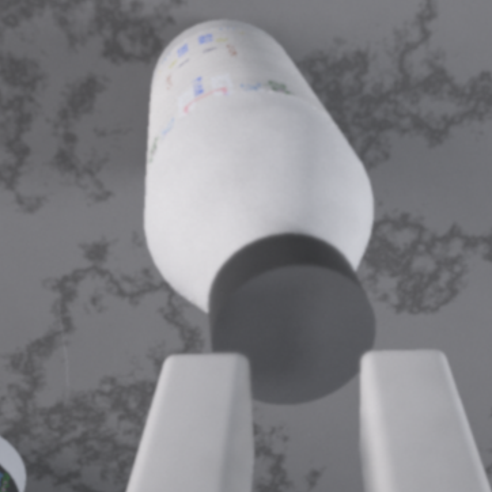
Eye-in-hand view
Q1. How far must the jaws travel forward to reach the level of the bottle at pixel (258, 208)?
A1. 4.3 centimetres

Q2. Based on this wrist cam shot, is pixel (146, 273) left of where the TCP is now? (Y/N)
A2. Y

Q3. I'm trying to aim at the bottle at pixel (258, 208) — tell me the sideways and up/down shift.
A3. left: 0.9 centimetres / up: 1.6 centimetres

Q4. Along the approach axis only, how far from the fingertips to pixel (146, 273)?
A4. 18.1 centimetres

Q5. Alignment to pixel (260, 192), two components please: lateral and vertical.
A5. left: 0.9 centimetres / up: 1.8 centimetres

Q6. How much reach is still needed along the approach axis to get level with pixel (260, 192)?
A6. 4.7 centimetres

